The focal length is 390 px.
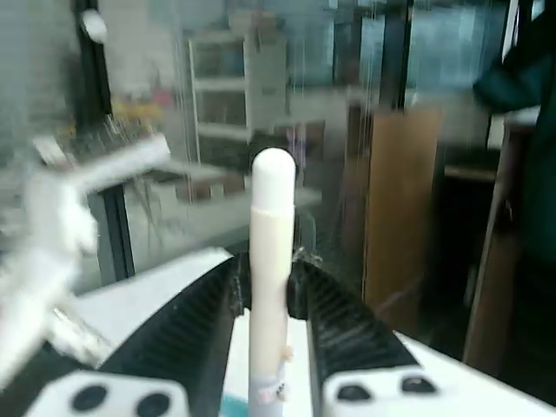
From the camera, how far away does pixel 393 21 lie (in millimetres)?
1172

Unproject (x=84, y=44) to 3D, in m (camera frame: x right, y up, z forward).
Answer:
(-0.301, 0.253, 0.632)

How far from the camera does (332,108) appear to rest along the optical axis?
3.517ft

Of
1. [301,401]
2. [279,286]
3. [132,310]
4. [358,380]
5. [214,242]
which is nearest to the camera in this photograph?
[358,380]

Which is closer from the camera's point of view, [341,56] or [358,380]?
[358,380]

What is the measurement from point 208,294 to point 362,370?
48mm

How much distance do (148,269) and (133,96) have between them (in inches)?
13.29

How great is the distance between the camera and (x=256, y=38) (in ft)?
2.771

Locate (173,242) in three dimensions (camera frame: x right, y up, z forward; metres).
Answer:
(-0.210, -0.083, 0.825)

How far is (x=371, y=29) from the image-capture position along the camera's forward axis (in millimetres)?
1108

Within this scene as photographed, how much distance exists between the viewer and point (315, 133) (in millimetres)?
1049

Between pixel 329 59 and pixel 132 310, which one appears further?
pixel 329 59

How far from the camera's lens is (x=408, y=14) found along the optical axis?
1216mm

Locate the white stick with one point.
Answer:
(271, 200)

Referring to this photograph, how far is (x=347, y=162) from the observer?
1.171 m

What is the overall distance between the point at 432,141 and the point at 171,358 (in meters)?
1.504

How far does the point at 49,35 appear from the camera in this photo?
611 mm

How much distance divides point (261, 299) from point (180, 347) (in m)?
0.043
